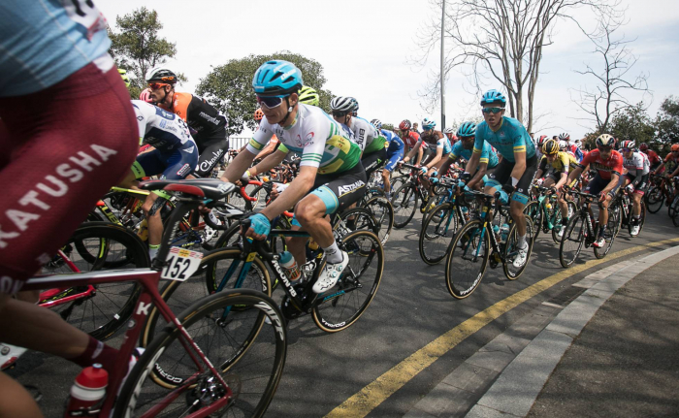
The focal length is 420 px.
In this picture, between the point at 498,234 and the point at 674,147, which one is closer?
the point at 498,234

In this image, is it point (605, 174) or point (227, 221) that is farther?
point (605, 174)

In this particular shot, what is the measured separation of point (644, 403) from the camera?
2.53 metres

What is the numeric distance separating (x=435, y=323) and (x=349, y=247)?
1105 millimetres

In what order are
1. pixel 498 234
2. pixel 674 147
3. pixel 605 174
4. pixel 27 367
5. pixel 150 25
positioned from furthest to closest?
pixel 150 25 → pixel 674 147 → pixel 605 174 → pixel 498 234 → pixel 27 367

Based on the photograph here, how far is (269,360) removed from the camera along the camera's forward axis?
8.36 feet

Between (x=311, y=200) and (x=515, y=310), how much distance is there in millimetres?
2650

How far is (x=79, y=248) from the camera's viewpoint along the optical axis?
3.31 m

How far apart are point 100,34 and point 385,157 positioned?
6.40 m

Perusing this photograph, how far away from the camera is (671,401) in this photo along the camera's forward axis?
8.35ft

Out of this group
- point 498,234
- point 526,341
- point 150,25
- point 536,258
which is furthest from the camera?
point 150,25

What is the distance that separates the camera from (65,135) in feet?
4.10

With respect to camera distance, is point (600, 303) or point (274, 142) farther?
point (274, 142)

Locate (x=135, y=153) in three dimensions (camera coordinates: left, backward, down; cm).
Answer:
(70, -144, -19)

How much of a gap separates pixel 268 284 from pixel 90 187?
1.72 m

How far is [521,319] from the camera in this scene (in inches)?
163

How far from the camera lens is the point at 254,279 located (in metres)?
3.00

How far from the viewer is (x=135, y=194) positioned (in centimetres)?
436

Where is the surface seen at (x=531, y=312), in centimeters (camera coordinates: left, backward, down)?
(-198, -436, 107)

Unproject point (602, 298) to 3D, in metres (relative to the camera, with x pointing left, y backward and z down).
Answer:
(-2.77, -4.44, 0.94)

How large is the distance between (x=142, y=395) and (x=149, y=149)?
4.24 m

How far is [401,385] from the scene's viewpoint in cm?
287

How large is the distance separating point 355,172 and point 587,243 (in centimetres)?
535
